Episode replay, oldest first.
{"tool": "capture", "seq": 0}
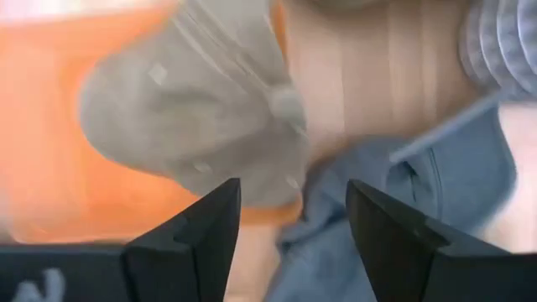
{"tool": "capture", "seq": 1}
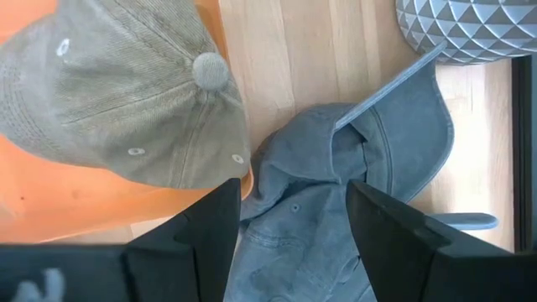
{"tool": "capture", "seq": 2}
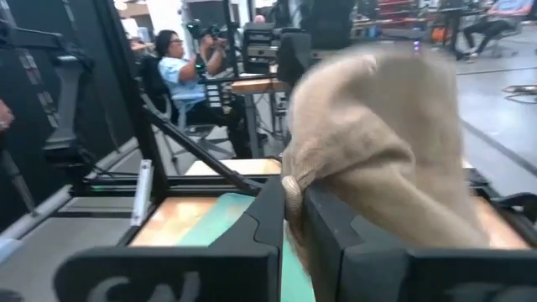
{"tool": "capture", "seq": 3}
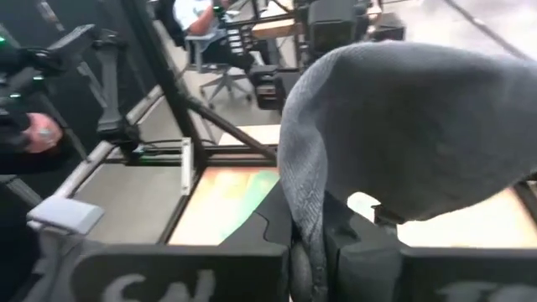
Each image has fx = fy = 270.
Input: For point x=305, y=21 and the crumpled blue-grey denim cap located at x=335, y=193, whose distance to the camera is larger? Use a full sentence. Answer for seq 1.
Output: Of the two, point x=305, y=21 and the crumpled blue-grey denim cap located at x=335, y=193, the farther is point x=305, y=21.
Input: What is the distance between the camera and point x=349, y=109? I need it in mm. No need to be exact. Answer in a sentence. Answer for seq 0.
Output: The distance between the camera and point x=349, y=109 comes out to 279 millimeters.
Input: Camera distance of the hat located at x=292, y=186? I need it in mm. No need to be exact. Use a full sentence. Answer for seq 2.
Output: The estimated depth of the hat located at x=292, y=186 from the camera is 99 millimeters.
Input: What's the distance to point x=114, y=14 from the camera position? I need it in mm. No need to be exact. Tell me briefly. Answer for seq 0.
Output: Point x=114, y=14 appears at a camera distance of 278 millimeters.
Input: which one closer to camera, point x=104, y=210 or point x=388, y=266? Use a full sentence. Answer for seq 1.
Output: Measured from the camera, the closer of point x=104, y=210 and point x=388, y=266 is point x=388, y=266.
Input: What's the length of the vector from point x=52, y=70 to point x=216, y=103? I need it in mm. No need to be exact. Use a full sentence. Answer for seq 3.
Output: The direct distance between point x=52, y=70 and point x=216, y=103 works out to 2145 millimeters.
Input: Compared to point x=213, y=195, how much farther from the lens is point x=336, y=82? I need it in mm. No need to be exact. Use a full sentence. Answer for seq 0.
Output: The distance from the camera to point x=336, y=82 exceeds that to point x=213, y=195 by 191 millimeters.
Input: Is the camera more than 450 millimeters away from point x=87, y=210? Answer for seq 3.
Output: yes
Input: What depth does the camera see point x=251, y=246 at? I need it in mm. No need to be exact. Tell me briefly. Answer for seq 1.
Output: The scene depth at point x=251, y=246 is 242 millimeters.
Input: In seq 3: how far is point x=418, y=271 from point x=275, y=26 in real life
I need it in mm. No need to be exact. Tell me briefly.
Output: The straight-line distance between point x=275, y=26 and point x=418, y=271 is 1813 millimeters.
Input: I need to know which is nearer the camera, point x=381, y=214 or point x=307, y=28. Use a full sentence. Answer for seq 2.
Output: Of point x=381, y=214 and point x=307, y=28, the camera is closer to point x=381, y=214.
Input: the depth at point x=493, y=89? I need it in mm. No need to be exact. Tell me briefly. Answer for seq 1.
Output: Point x=493, y=89 is at a depth of 297 millimeters.
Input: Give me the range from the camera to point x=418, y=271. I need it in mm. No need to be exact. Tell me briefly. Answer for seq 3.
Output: Point x=418, y=271 has a depth from the camera of 35 millimeters.
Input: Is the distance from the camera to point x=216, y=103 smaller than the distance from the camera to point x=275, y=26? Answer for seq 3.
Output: no
